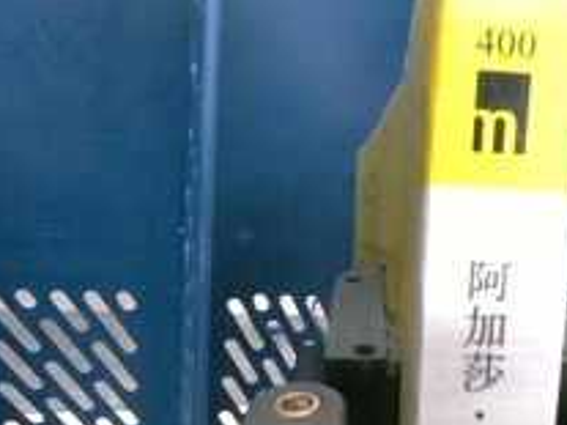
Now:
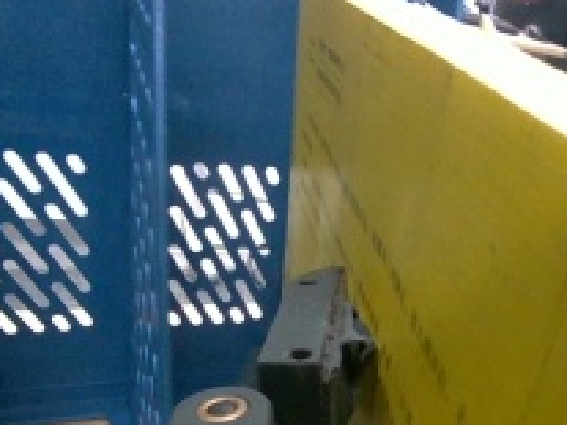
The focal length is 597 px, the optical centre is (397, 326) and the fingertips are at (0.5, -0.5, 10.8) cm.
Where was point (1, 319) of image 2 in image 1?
out of view
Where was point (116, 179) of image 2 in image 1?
[168, 315]
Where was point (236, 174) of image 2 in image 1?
[299, 304]
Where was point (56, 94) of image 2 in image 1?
[106, 232]
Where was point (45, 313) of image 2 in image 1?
out of view
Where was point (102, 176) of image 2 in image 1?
[153, 313]
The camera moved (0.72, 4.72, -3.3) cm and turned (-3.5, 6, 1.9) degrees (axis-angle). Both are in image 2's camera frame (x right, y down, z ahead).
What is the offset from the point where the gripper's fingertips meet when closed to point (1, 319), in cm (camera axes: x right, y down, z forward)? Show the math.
Match in image 1: out of view, so can't triangulate
Depth: about 26.3 cm
Right of the camera: about -17.6 cm
Down from the camera: about -0.3 cm
From the fingertips = (right, down, depth) - fingertips = (-17.6, -0.3, 26.3) - (0.5, -0.5, 10.8) = (-18.1, 0.2, 15.5) cm
Between the fingers? no
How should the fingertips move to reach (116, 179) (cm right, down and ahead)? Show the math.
Match in image 1: (168, 315)
Lens distortion: small
With the camera's turn undone = (168, 315) rotated by (3.5, -6, -1.9) degrees = (91, 286)
Parallax in y = 286 - 179 = 107 px
Pixels from centre = 286 - 326 = -40 px
Depth = (focal length * move down - pixels from centre * move ahead) / parallax = (597 * 4.72 - (-40) * (-3.3)) / 107 = (2817.84 - 132) / 107 = 2685.84 / 107 = 25.1 cm
Right of the camera = (x - centre x) * depth / focal length = (116 - 397) * 25.1 / 597 = -11.8 cm
Down from the camera = (y - centre y) * depth / focal length = (179 - 326) * 25.1 / 597 = -6.2 cm
From the fingertips = (right, down, depth) - fingertips = (-11.8, -6.2, 25.1) - (0.5, -0.5, 10.8) = (-12.3, -5.7, 14.3) cm
Between the fingers? no
